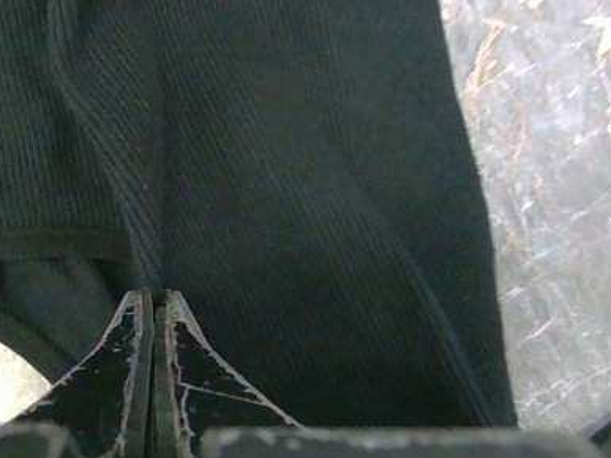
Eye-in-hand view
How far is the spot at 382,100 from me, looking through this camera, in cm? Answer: 19.3cm.
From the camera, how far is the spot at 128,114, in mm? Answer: 163mm.
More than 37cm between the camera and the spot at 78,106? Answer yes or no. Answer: No.
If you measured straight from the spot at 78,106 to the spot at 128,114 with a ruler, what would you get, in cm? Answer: 1.3cm.
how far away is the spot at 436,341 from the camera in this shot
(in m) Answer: 0.182m.
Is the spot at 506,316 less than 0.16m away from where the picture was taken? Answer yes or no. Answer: No.
